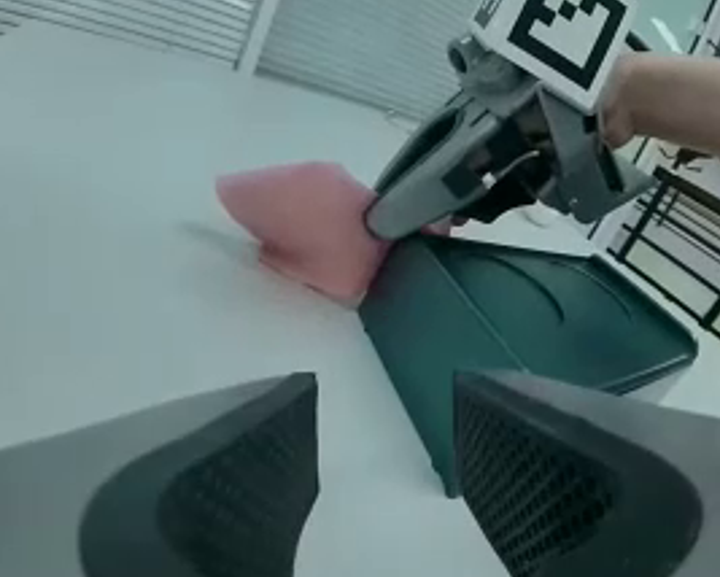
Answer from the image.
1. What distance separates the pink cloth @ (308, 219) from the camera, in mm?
That's 262 millimeters.
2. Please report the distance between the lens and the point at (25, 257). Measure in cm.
That's 21.0 centimeters.
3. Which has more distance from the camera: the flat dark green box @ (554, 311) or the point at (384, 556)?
The flat dark green box @ (554, 311) is the farther one.
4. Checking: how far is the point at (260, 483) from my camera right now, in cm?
Somewhere near 9.8 centimeters.
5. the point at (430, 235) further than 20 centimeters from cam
yep
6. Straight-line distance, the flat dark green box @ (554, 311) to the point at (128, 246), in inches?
Looks like 11.4 inches.
